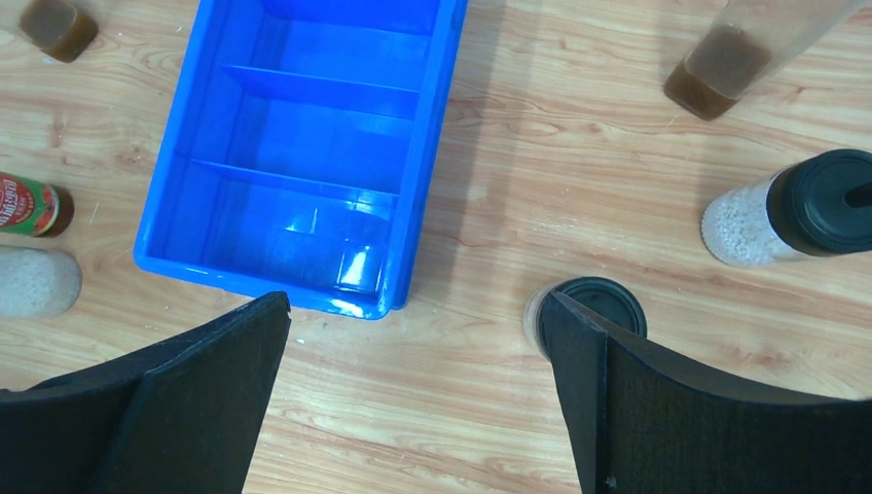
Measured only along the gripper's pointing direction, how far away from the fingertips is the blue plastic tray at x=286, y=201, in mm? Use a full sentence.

Depth-wise, along the approach, the blue plastic tray at x=286, y=201 lies in front of the fingers by 207mm.

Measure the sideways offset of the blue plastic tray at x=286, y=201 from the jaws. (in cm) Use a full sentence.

To be in line with the blue plastic tray at x=286, y=201, the fingertips should slide 12.7cm to the left.

